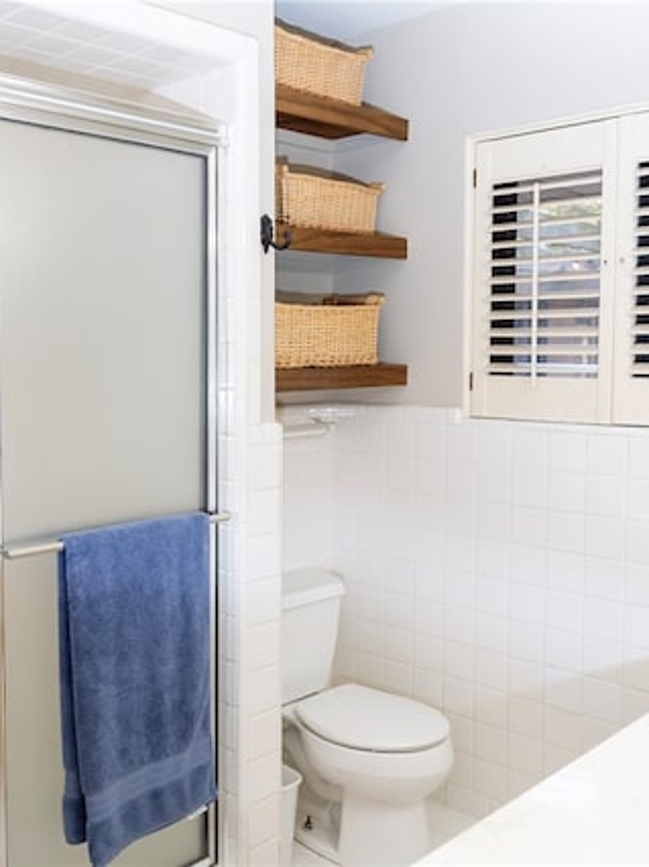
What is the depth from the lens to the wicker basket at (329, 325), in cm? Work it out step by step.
Edge pixels: (274, 330), (379, 330)
Real size across the view ≈ 30.4 cm
Size in pixels = 379 - 274 = 105 px
Focal length ≈ 960 px
Distance from the camera = focal length × real size / size in pixels = 960 × 30.4 / 105 = 277.9 cm
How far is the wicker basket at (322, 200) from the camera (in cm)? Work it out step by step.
Edge pixels: (275, 189), (378, 214)
Real size across the view ≈ 30.3 cm
Size in pixels = √((378 - 275)² + (214 - 189)²) = 106 px
Distance from the camera = focal length × real size / size in pixels = 960 × 30.3 / 106 = 274.4 cm
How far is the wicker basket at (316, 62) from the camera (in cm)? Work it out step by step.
Edge pixels: (273, 51), (366, 78)
Real size across the view ≈ 26.9 cm
Size in pixels = √((366 - 273)² + (78 - 51)²) = 97 px
Distance from the camera = focal length × real size / size in pixels = 960 × 26.9 / 97 = 266.2 cm
